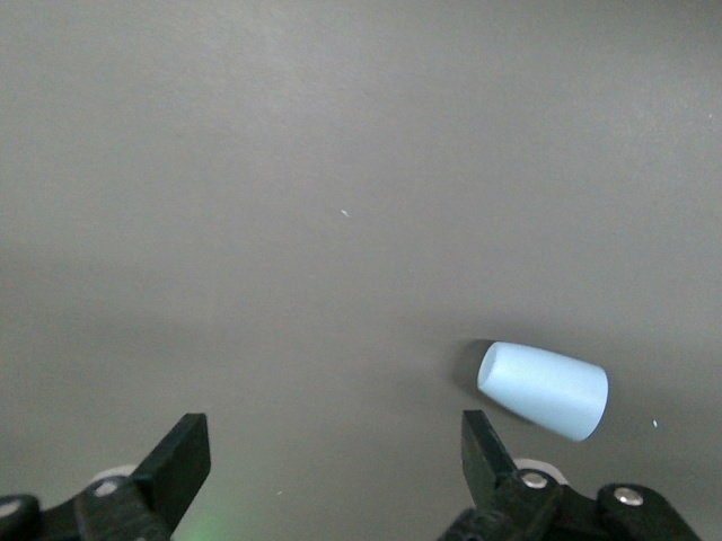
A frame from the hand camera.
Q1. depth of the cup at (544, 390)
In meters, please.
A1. 0.406 m

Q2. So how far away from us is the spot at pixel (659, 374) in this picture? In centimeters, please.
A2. 46.3 cm

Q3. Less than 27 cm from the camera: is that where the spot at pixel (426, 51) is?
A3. no

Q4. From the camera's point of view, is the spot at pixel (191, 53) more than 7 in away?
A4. yes

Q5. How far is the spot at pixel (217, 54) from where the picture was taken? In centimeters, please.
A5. 43.4 cm

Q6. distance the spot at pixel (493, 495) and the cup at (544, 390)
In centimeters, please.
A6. 33.5 cm

